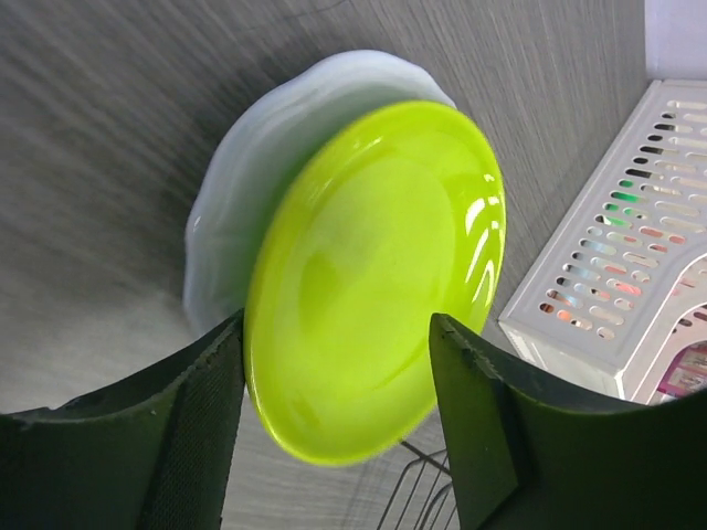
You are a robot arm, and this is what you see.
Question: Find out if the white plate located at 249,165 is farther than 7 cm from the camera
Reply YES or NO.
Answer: YES

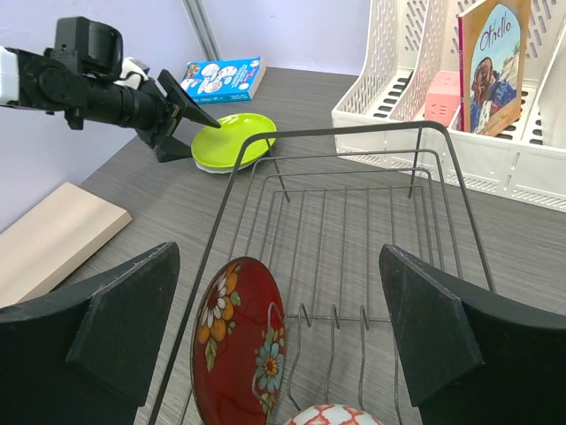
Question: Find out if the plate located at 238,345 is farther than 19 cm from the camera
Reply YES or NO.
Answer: YES

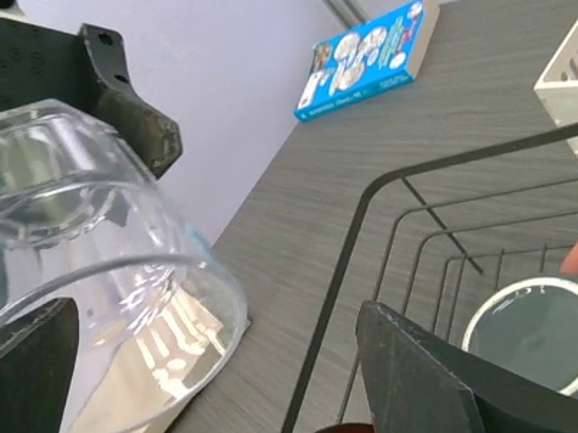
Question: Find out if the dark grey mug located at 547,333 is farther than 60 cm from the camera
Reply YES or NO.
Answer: NO

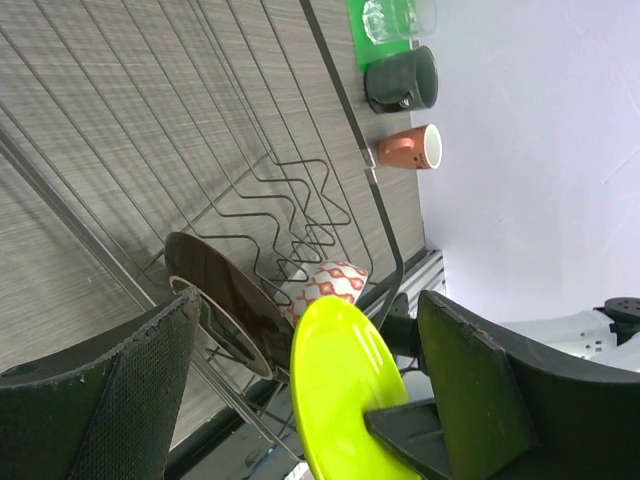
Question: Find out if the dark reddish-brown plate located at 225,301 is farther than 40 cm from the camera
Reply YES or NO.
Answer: NO

